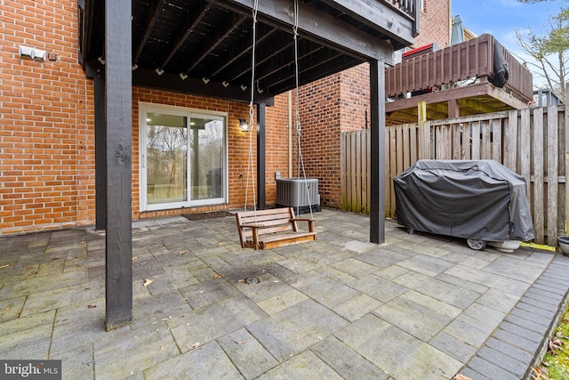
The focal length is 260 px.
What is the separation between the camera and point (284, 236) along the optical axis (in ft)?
9.00

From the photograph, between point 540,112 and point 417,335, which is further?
point 540,112

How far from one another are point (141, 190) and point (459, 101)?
715 centimetres

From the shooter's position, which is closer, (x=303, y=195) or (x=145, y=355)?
(x=145, y=355)

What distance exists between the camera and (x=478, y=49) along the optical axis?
16.4ft

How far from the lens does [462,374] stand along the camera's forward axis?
135 cm

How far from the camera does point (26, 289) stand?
7.45 feet

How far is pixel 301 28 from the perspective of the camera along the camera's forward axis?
109 inches

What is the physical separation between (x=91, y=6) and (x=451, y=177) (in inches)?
190

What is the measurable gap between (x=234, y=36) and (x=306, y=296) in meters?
3.65

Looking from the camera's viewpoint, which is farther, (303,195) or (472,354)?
(303,195)

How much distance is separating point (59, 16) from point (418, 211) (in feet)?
21.8

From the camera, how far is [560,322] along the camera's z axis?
2031 millimetres

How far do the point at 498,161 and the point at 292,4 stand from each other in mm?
3635

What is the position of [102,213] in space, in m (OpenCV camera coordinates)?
(-3.04, 0.39, 4.32)

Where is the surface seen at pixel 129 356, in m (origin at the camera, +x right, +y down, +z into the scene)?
(-0.89, 0.95, 1.47)

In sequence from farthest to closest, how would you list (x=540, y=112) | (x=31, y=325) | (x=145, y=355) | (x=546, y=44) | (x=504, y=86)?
(x=546, y=44) → (x=504, y=86) → (x=540, y=112) → (x=31, y=325) → (x=145, y=355)

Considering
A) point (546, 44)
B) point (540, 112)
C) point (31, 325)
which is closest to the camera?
point (31, 325)

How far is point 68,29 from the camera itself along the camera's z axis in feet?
14.2

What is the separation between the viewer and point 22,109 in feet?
13.2

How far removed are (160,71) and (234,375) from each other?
4.89 meters

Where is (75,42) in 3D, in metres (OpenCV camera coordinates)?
(-3.57, -2.52, 4.40)

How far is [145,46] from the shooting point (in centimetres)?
398
